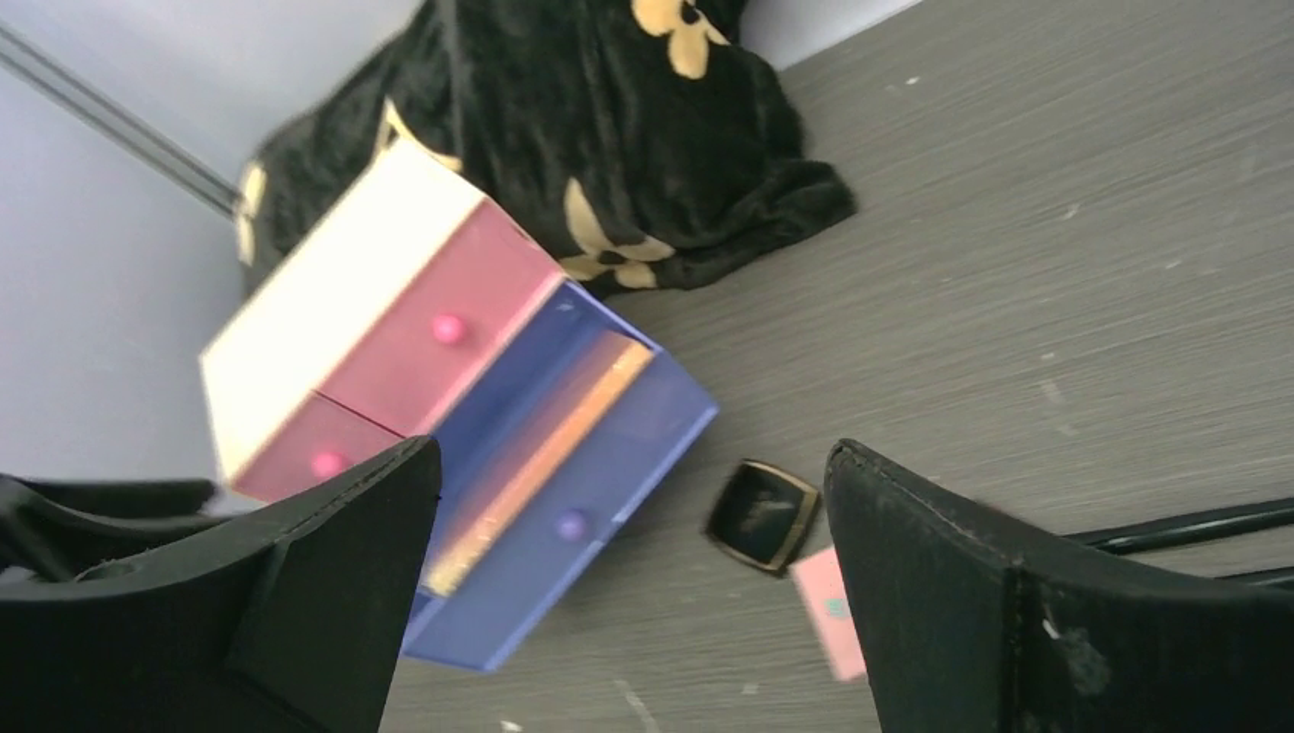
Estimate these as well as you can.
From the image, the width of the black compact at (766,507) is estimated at 6.6cm.
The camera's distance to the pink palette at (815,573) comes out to 40.7cm.
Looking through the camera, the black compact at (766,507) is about 43.7cm away.
